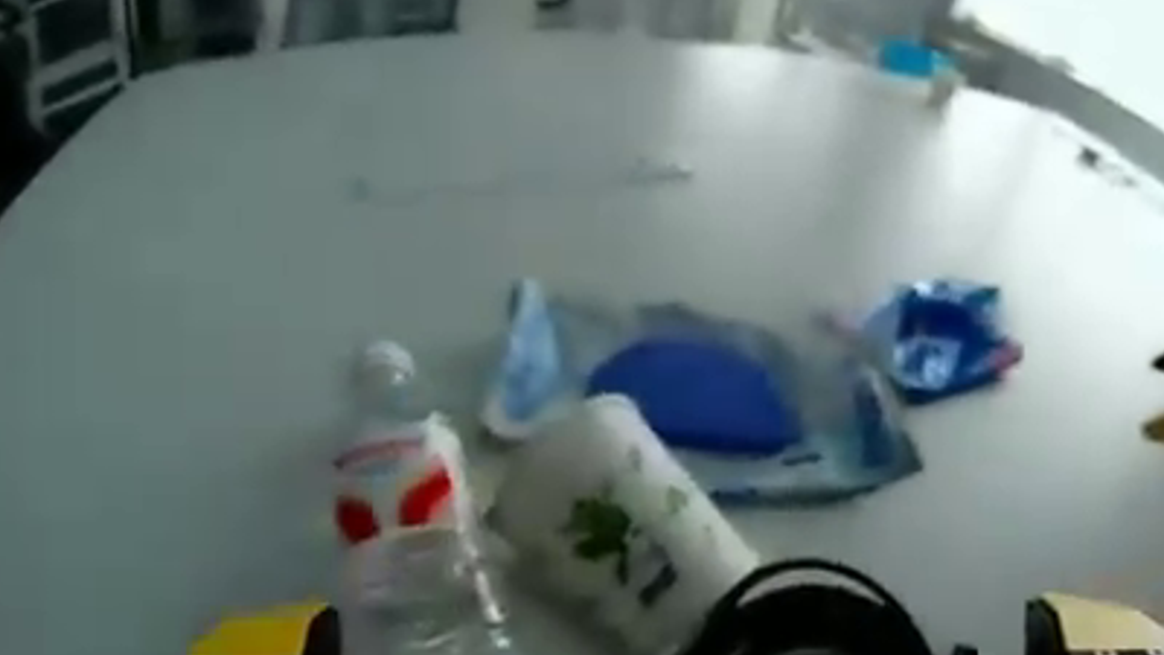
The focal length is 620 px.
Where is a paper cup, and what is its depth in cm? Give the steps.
Pixel: (600, 513)
Edges: (533, 435), (695, 634)
Apparent span = √((695 - 533)² + (634 - 435)²) = 257 px
Physical span ≈ 8.7 cm
Distance from the camera = focal length · physical span / apparent span = 620 · 8.7 / 257 = 21.0 cm
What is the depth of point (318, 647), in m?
0.082
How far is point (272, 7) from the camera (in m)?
1.625
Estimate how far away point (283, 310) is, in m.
0.325
